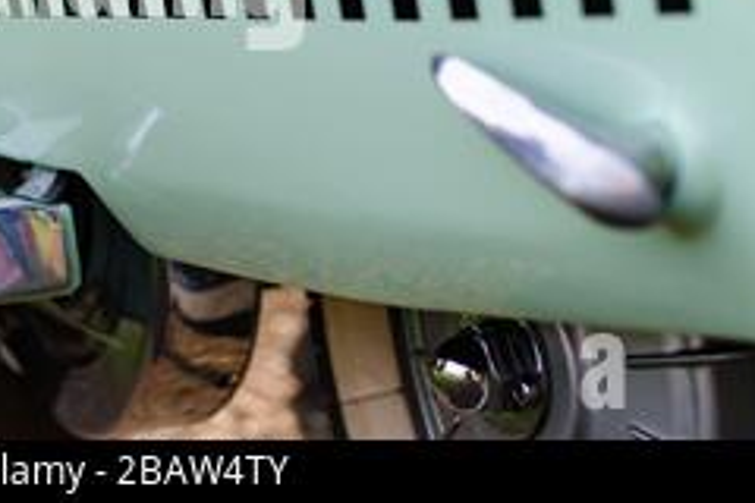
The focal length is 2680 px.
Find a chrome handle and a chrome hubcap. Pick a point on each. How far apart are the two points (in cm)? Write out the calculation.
Chrome handle: pixel (558, 149), depth ≈ 80.2 cm
Chrome hubcap: pixel (492, 378), depth ≈ 97.2 cm
Difference across the image ≈ 9.3 cm
Depth difference = 97.2 - 80.2 = 17.0 cm
Straight-line distance = √(difference across the image² + depth difference²) = √(9.3² + 17.0²) = 19.4 cm
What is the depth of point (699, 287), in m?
0.811
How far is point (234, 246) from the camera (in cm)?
95.1
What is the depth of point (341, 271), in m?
0.909
